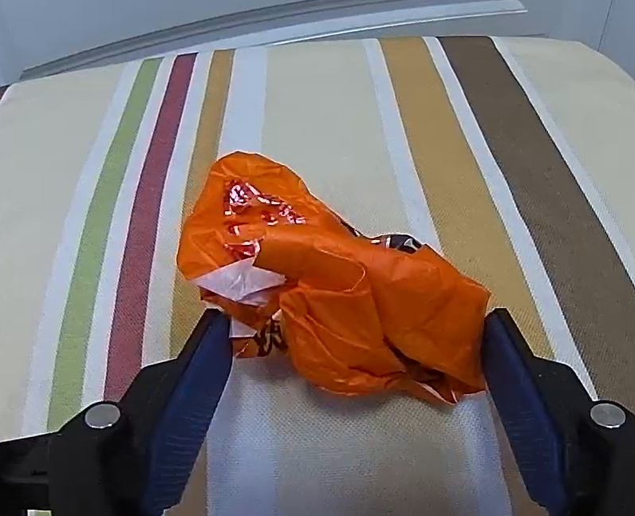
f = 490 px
- Find the distance between point 598,311 and the camera. Report lengths in metres. Digits only.
= 0.136
- Find the distance between point 328,324 and the camera. Report lengths in metres. Digits only.
= 0.109
- Find the distance between point 198,277 and the camera. Report lengths in metres. Digits only.
= 0.117
- Find the distance between point 502,168 and the camera. Report lengths in metres. Digits only.
= 0.176
- Find the distance between point 77,129 and the camera. Report lengths in metres. Digits only.
= 0.211
- Find the distance between point 222,240 and the camera. Report lengths in metres. Digits only.
= 0.118
